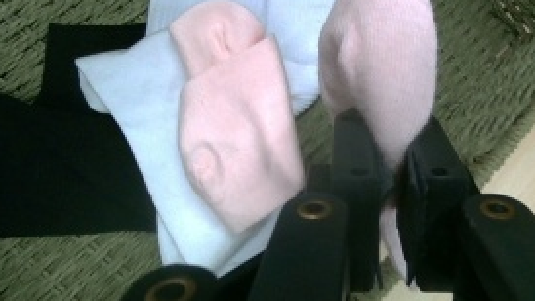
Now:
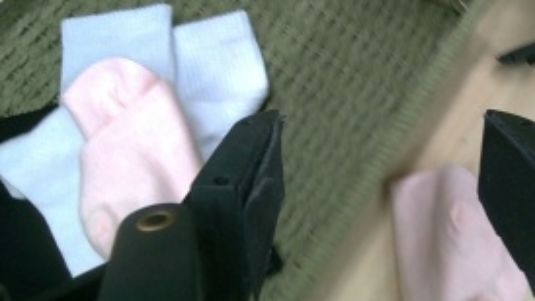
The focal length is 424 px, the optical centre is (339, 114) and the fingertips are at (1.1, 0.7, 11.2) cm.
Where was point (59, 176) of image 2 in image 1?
[147, 101]
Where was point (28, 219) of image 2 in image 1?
[109, 135]
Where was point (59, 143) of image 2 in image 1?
[152, 69]
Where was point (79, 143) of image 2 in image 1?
[171, 73]
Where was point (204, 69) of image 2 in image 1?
[289, 26]
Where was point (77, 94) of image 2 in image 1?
[186, 28]
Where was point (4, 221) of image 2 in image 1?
[86, 132]
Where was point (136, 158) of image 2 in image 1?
[238, 105]
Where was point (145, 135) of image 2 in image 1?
[248, 84]
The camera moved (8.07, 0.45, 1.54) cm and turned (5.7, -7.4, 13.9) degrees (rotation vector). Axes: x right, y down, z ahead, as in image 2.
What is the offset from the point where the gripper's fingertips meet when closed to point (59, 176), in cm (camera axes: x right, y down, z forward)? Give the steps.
Match in image 1: (147, 101)
Lens distortion: small
Without the rotation = (147, 101) rotated by (-5.7, 7.4, -13.9) degrees = (215, 181)
Disparity in x = 215 - 59 = 156 px
Pixels from centre = 215 - 339 = -124 px
Depth = (focal length · move right - pixels from centre · move ahead) / disparity = (424 · 8.07 - (-124) · 1.54) / 156 = (3421.68 - (-190.96)) / 156 = 3612.64 / 156 = 23.2 cm
Right of the camera = (x - centre x) · depth / focal length = (59 - 339) · 23.2 / 424 = -15.3 cm
Down from the camera = (y - centre y) · depth / focal length = (176 - 114) · 23.2 / 424 = 3.4 cm
From the fingertips = (right, down, depth) - fingertips = (-15.3, 3.4, 23.2) - (1.1, 0.7, 11.2) = (-16.4, 2.7, 12.0) cm
Between the fingers? no
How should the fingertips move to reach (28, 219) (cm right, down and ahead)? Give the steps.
Match in image 1: (109, 135)
Lens distortion: small
Without the rotation = (109, 135) rotated by (-5.7, 7.4, -13.9) degrees = (188, 221)
Disparity in x = 188 - 28 = 160 px
Pixels from centre = 188 - 339 = -151 px
Depth = (focal length · move right - pixels from centre · move ahead) / disparity = (424 · 8.07 - (-151) · 1.54) / 160 = (3421.68 - (-232.54)) / 160 = 3654.22 / 160 = 22.8 cm
Right of the camera ≈ -17.0 cm
Down from the camera ≈ 5.7 cm
From the fingertips = (right, down, depth) - fingertips = (-17.0, 5.7, 22.8) - (1.1, 0.7, 11.2) = (-18.1, 5.0, 11.6) cm
Between the fingers? no
